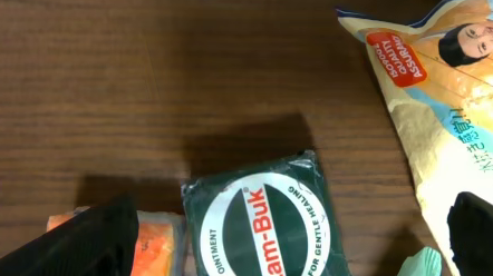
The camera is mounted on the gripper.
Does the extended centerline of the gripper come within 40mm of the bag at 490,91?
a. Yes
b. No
b.

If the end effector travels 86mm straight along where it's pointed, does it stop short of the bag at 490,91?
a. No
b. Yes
a.

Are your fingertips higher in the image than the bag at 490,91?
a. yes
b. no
b.

